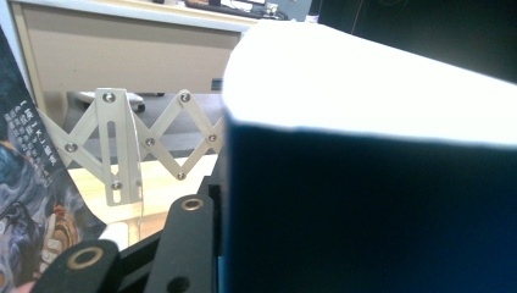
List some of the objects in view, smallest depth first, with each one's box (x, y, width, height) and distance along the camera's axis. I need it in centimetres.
- metal scissor linkage: [40, 88, 183, 118]; 25.4 cm
- beige desk: [70, 155, 147, 93]; 30.1 cm
- beige desk: [11, 0, 246, 125]; 116.7 cm

